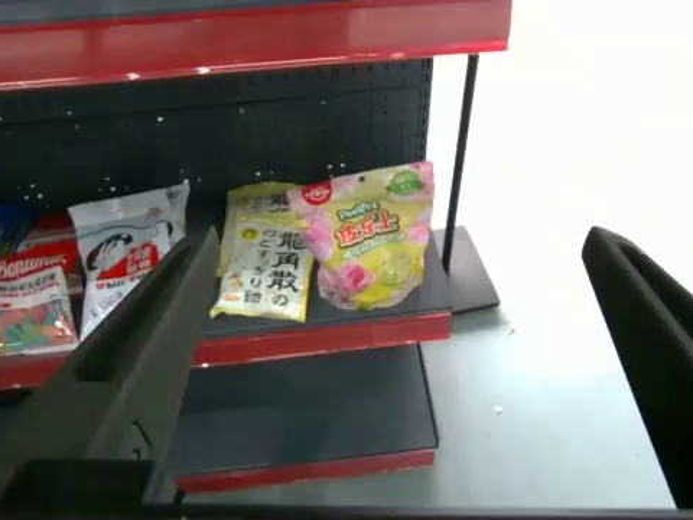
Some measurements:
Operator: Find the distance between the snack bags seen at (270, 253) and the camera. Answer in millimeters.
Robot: Roughly 714 millimeters from the viewpoint.
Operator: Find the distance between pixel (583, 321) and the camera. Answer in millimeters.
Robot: Roughly 1243 millimeters from the viewpoint.
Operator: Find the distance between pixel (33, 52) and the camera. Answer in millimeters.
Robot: Roughly 332 millimeters from the viewpoint.
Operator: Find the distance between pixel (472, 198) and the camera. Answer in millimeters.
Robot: Roughly 1520 millimeters from the viewpoint.
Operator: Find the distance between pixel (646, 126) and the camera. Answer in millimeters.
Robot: Roughly 1676 millimeters from the viewpoint.
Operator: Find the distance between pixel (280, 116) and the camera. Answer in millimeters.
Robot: Roughly 744 millimeters from the viewpoint.
